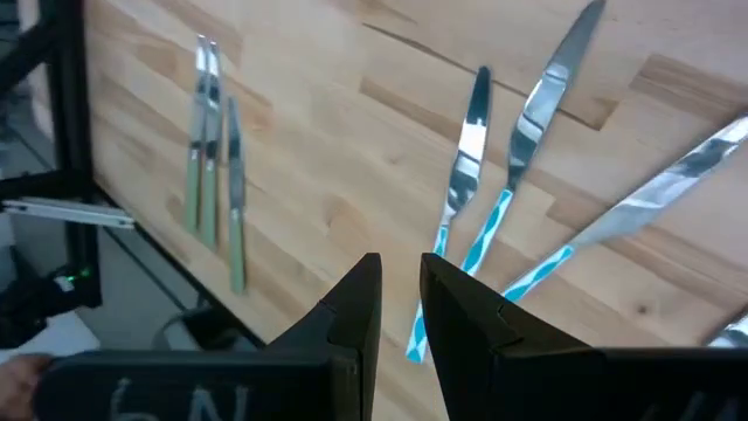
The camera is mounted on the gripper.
If the robot turns its camera a little to the left, does the green-handled knife seen at (235, 126) move toward the middle of the view? Answer: yes
To push the light-blue-handled knife seen at (556, 80) closer to the green-handled knife seen at (235, 126), which way in the camera image should the gripper shove it, left or right? Answer: left
In a depth map from this camera where larger values mean farther, would the light-blue-handled knife seen at (556, 80) have a smaller value than the green-handled knife seen at (235, 126)? Answer: yes
